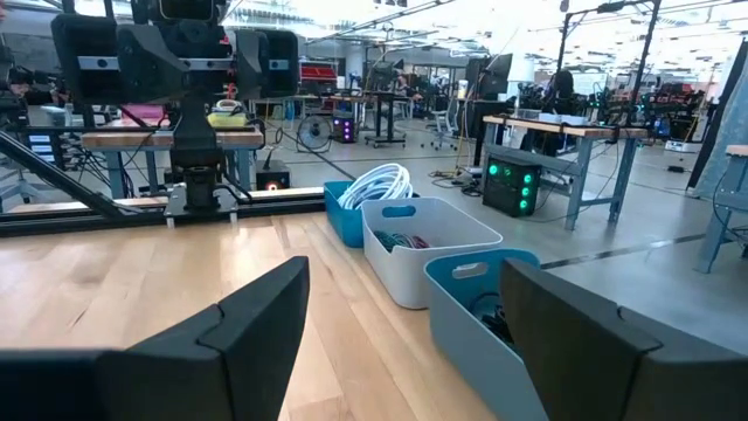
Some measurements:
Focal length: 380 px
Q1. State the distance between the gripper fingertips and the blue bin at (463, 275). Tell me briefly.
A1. About 32.5 centimetres.

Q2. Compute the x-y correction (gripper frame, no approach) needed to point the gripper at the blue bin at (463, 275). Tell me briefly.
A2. Move the gripper 8.9 centimetres right and 15.9 centimetres down.

